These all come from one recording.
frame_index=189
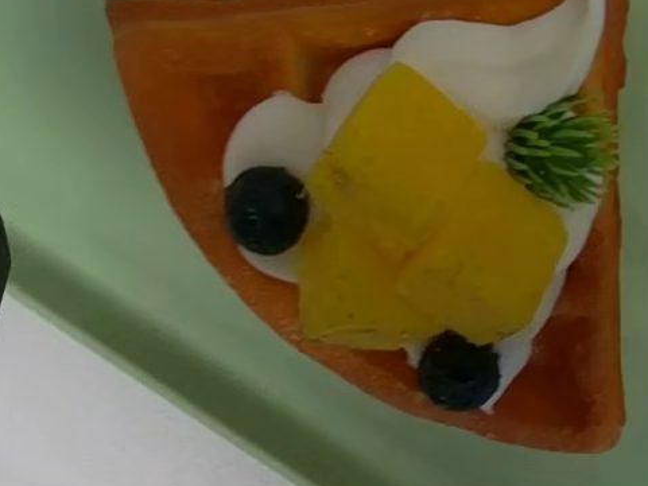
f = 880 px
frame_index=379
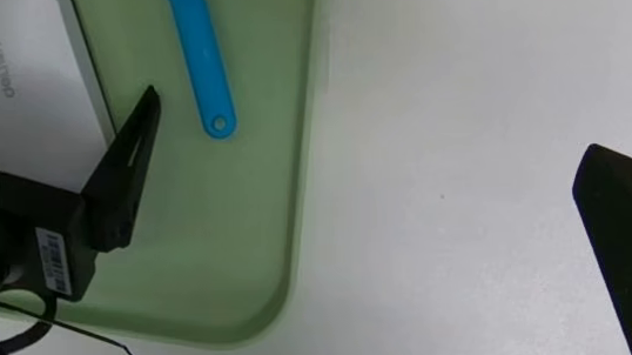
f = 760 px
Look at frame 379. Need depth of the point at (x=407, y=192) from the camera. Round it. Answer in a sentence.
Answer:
The point at (x=407, y=192) has a depth from the camera of 32 cm.
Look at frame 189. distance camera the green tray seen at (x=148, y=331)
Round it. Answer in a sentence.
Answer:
The image puts the green tray seen at (x=148, y=331) at a depth of 19 cm.
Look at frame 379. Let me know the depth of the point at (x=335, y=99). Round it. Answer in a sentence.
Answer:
The point at (x=335, y=99) appears at a camera distance of 32 cm.
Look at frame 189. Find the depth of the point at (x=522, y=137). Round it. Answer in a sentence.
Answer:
The estimated depth of the point at (x=522, y=137) from the camera is 12 cm.
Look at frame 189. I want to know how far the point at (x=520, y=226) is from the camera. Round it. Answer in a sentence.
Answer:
The point at (x=520, y=226) is at a depth of 13 cm.
